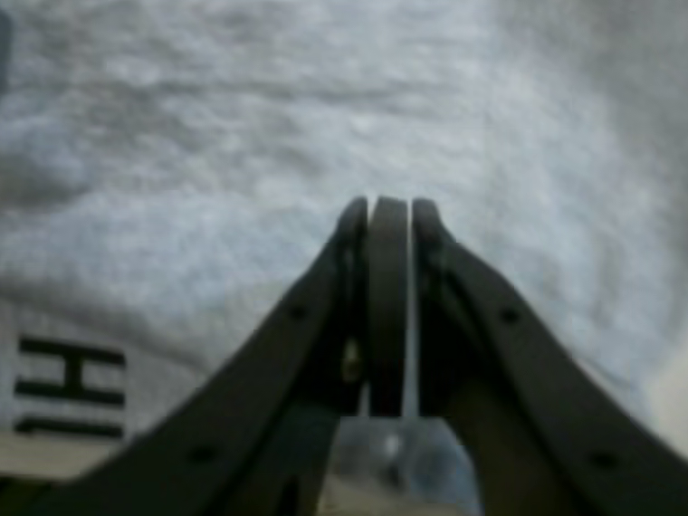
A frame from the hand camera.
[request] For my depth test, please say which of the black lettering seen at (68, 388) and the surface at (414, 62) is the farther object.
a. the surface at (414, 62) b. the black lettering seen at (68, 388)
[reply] b.
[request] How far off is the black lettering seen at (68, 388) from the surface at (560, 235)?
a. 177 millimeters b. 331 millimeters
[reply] a.
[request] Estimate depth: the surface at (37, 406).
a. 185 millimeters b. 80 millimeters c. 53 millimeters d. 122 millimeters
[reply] a.
